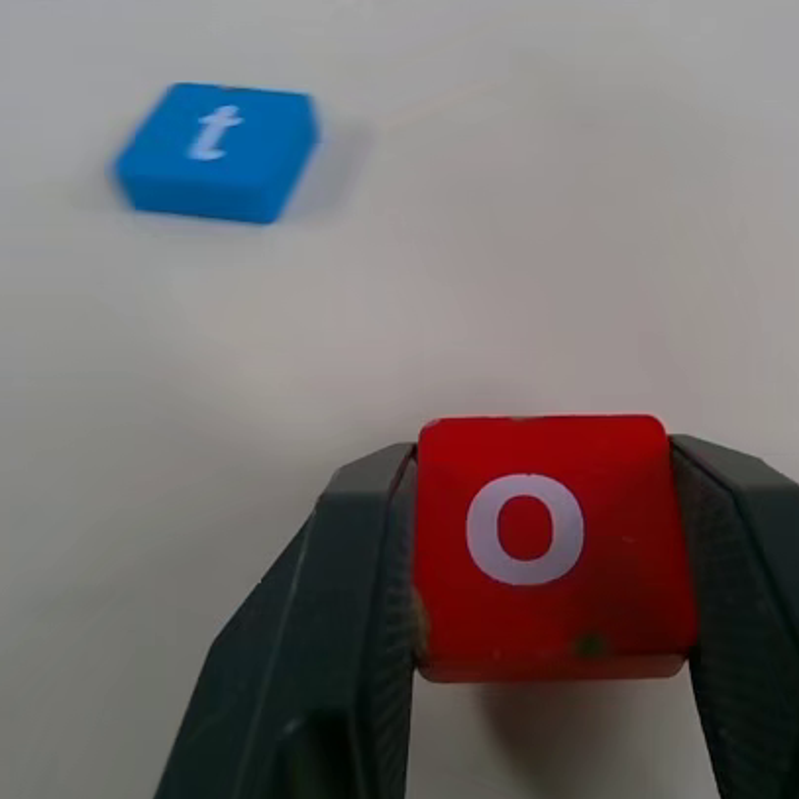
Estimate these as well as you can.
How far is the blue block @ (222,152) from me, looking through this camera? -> 16.0 cm
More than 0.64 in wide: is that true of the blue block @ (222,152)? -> yep
